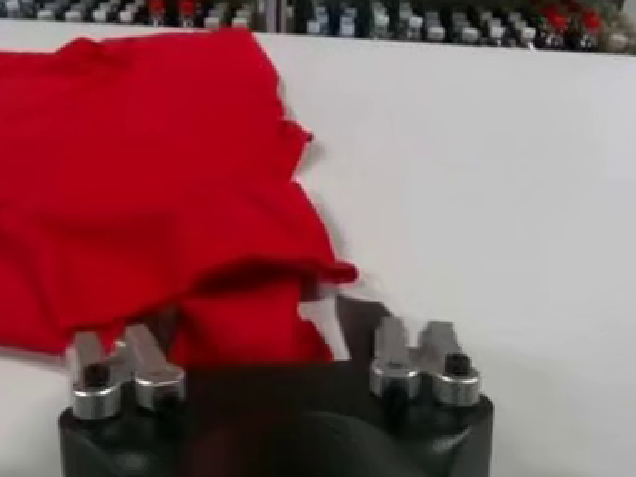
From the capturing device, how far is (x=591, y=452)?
215 mm

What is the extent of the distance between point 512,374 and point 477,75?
336 millimetres

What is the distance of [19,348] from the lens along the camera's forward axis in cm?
22.9

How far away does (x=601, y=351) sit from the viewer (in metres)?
0.256

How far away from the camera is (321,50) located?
533 mm

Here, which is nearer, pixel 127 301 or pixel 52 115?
pixel 127 301

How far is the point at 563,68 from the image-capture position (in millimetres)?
527

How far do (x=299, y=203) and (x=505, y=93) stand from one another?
0.843 feet

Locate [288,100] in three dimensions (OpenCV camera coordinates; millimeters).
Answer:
(-25, -111, 442)

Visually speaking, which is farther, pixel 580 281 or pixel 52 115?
pixel 52 115

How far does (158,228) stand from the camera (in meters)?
0.284

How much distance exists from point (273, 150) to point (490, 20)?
1.217 meters

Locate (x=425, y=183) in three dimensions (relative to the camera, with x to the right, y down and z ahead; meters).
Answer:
(0.068, -0.035, 0.358)

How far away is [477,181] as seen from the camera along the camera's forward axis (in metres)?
0.363

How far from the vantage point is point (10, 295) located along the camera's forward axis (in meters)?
0.246

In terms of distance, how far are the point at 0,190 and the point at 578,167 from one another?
37.1 centimetres

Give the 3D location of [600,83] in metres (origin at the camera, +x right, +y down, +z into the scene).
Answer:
(0.249, -0.137, 0.502)

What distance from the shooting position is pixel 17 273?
257 mm

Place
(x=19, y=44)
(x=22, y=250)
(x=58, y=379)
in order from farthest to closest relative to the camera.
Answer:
(x=19, y=44) > (x=22, y=250) > (x=58, y=379)

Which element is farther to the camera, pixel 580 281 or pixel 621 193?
pixel 621 193

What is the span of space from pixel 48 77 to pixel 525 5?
1389 mm

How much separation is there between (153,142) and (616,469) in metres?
0.310

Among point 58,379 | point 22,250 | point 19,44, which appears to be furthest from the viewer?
point 19,44
